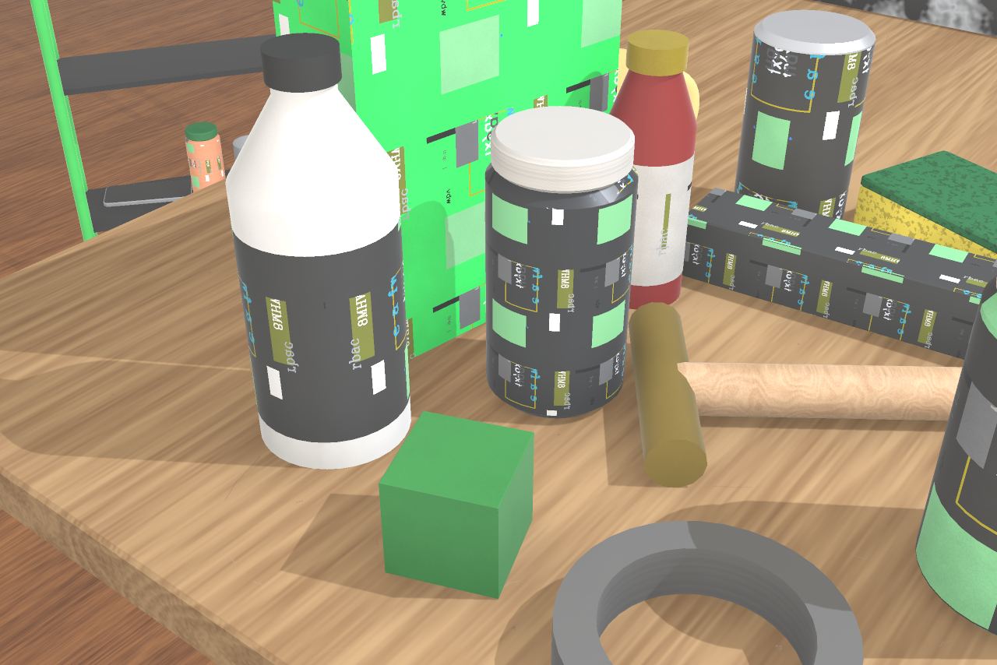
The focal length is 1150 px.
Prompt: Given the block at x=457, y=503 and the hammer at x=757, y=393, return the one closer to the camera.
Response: the block

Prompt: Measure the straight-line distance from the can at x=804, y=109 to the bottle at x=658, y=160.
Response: 11.2 centimetres

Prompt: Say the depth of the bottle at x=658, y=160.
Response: 57.2 centimetres

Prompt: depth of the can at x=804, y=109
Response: 63.1 centimetres

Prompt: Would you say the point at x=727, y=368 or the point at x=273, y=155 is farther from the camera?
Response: the point at x=727, y=368

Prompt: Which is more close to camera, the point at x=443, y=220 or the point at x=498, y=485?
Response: the point at x=498, y=485

